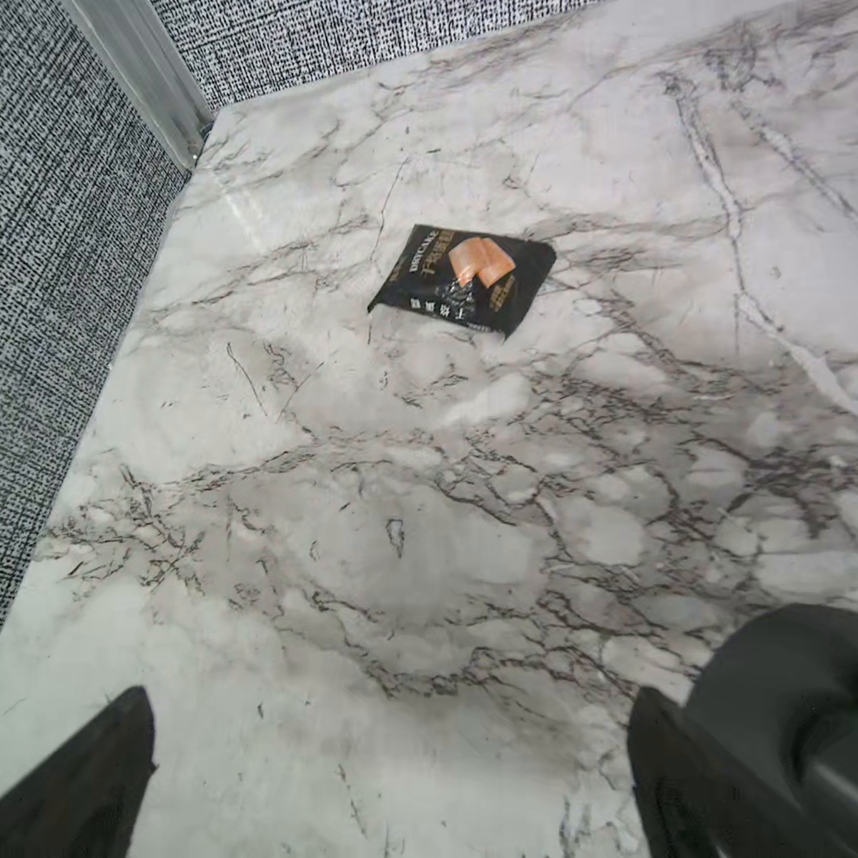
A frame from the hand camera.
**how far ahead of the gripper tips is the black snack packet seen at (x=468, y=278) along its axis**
Roughly 6.5 inches ahead of the tips.

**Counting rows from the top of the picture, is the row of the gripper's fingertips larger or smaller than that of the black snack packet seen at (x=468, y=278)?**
The row number is larger for the gripper's fingertips.

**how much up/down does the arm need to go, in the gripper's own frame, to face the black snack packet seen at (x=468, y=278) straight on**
It's 1.9 inches up.

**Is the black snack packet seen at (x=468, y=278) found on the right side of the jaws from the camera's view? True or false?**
True

